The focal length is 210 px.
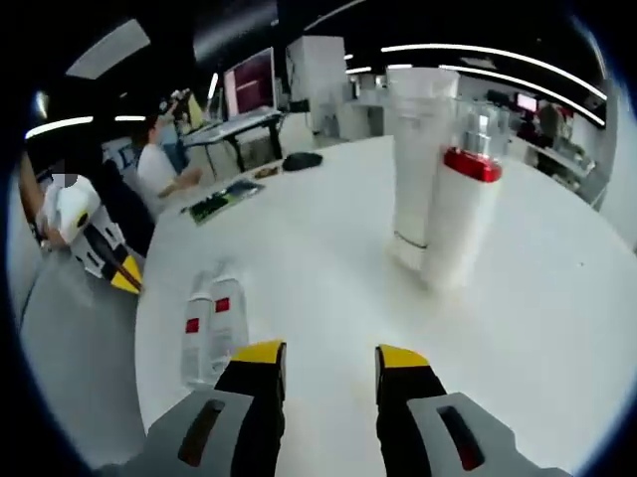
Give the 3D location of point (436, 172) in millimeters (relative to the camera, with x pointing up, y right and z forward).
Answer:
(58, 79, 138)

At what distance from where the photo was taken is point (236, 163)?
155.4cm

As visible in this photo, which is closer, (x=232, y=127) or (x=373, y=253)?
(x=373, y=253)

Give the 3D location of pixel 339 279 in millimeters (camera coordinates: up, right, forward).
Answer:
(-32, 8, 214)

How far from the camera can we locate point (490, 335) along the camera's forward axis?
0.14m

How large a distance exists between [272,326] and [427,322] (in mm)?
140

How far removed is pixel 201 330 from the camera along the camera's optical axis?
0.14 meters

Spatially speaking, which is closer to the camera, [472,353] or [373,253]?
[472,353]

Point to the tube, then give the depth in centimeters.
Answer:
(420, 149), 13.7 centimeters

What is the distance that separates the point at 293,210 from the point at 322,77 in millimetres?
4234

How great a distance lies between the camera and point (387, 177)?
0.40m

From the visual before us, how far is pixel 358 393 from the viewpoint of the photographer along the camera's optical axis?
0.13 m

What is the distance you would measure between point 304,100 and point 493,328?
174.82 inches

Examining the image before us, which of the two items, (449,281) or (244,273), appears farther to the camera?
(244,273)

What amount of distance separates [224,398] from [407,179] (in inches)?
7.25

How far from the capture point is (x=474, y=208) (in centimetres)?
11.6

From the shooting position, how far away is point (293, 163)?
1.524ft

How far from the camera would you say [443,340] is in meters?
0.15
